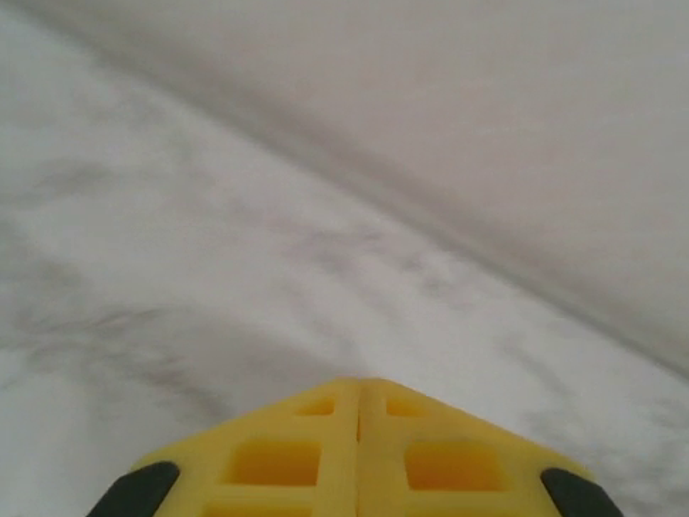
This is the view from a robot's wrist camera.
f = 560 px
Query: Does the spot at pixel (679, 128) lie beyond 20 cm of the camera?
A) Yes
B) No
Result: A
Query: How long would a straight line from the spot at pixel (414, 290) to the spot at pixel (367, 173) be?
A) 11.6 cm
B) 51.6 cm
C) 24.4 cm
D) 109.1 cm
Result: A
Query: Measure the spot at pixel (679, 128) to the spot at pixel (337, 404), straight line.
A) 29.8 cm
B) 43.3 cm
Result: B
